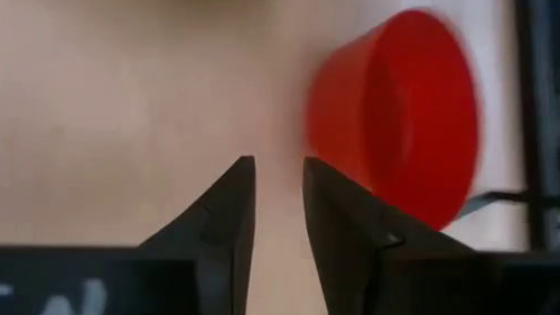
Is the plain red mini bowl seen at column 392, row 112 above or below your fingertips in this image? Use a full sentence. In the image, the plain red mini bowl seen at column 392, row 112 is above the fingertips.
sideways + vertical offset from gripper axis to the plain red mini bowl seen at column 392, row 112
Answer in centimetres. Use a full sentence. In the gripper frame, pointing the fingers straight at the plain red mini bowl seen at column 392, row 112 calls for a shift of 8.8 centimetres right and 2.6 centimetres down.
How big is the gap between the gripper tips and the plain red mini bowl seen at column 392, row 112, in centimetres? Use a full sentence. The distance from the fingertips to the plain red mini bowl seen at column 392, row 112 is 16.7 centimetres.
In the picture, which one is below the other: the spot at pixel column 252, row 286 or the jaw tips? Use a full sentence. In the picture, the spot at pixel column 252, row 286 is below the jaw tips.
